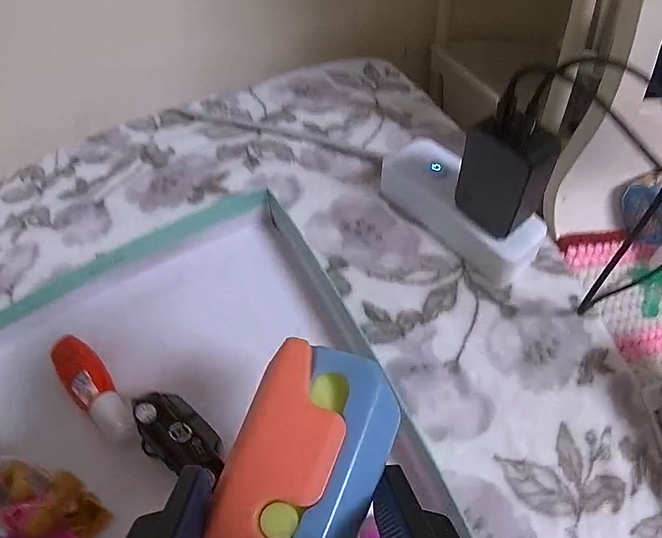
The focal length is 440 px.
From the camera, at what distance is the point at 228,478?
0.10 m

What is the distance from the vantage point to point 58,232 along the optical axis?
0.31 m

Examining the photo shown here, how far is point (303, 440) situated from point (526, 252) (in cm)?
20.3

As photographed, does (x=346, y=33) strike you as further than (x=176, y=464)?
Yes

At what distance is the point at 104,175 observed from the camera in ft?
1.14

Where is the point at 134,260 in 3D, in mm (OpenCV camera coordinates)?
(-126, -9, 263)

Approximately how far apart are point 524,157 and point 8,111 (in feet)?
1.48

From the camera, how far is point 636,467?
0.19 metres

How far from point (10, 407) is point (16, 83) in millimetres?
321

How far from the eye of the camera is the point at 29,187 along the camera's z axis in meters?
0.35

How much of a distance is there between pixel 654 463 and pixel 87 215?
0.45 m

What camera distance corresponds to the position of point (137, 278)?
269mm

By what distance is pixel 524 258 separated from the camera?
0.830 ft

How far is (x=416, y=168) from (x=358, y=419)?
0.22 meters

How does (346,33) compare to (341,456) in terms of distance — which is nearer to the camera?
(341,456)

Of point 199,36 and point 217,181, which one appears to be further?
point 199,36

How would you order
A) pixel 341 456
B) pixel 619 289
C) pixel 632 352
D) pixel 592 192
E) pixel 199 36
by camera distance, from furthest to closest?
pixel 199 36 → pixel 592 192 → pixel 619 289 → pixel 632 352 → pixel 341 456

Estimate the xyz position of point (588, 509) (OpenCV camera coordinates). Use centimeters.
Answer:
(14.6, 11.9, 17.9)

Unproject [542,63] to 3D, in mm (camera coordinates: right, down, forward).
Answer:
(304, -311, 527)

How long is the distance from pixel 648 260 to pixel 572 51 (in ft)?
0.59

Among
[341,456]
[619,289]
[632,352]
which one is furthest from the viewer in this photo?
[619,289]

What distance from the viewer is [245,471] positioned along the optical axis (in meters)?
0.10

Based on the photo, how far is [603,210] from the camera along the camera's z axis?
30.9cm
